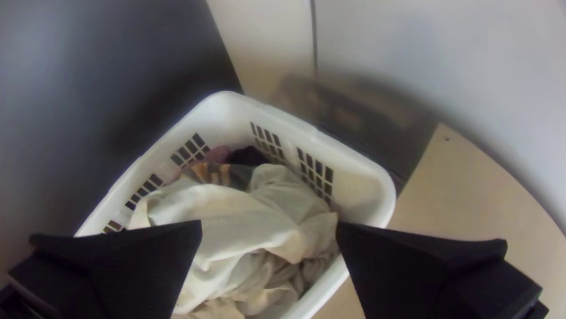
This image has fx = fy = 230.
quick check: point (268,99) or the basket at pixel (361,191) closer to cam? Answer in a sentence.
Pretty sure it's the basket at pixel (361,191).
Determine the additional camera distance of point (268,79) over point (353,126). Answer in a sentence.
My estimate is 0.219 m.
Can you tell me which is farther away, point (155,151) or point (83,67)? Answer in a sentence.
It would be point (83,67).
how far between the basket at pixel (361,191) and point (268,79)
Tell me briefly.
About 0.747 m.
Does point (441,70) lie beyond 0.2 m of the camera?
yes
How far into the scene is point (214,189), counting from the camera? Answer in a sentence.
That's 0.311 m.
